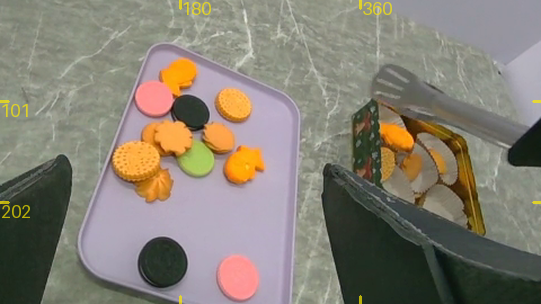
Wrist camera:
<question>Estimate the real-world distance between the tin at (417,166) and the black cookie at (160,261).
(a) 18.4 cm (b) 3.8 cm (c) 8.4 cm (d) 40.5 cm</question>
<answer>(d) 40.5 cm</answer>
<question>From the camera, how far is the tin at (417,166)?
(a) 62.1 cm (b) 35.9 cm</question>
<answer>(a) 62.1 cm</answer>
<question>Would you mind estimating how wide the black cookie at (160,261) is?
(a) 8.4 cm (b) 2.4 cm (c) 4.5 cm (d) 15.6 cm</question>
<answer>(c) 4.5 cm</answer>
